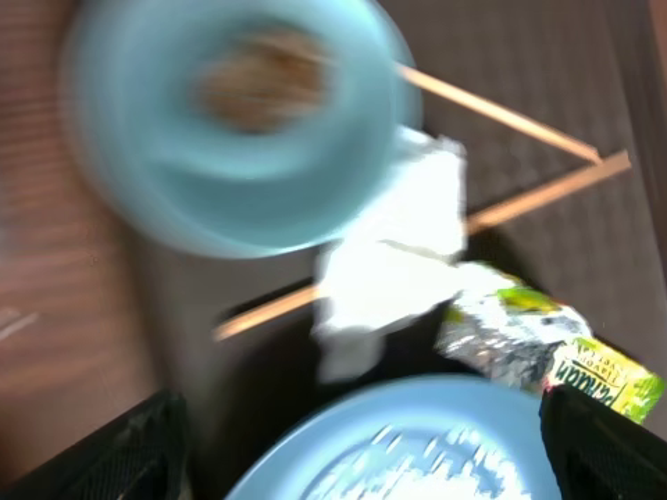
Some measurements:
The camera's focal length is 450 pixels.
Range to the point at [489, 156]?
Roughly 24.1 centimeters from the viewpoint.
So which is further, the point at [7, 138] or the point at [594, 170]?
The point at [594, 170] is the more distant one.
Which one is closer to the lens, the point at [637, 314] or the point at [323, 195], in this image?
The point at [323, 195], by the look of it.
